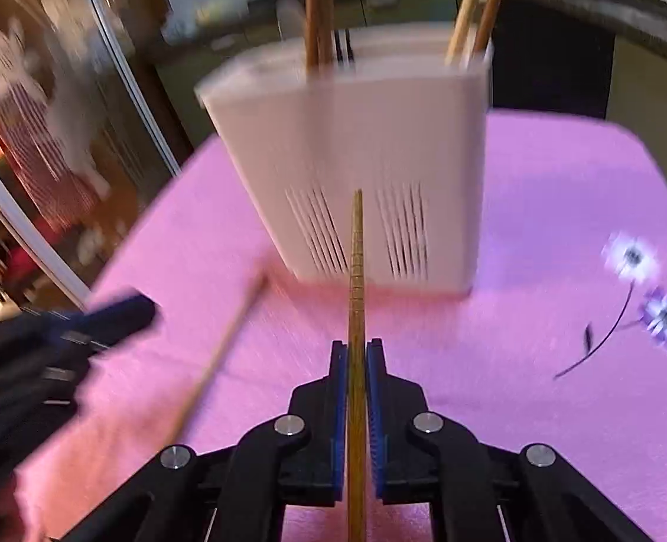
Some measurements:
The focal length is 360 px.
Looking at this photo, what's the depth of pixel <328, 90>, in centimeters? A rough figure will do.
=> 14 centimeters
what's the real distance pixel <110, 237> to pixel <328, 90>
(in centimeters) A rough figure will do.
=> 94 centimeters
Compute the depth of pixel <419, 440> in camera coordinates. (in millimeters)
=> 74 millimeters
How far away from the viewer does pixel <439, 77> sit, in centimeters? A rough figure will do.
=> 12 centimeters
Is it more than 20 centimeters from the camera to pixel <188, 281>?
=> yep
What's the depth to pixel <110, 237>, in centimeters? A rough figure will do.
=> 86 centimeters
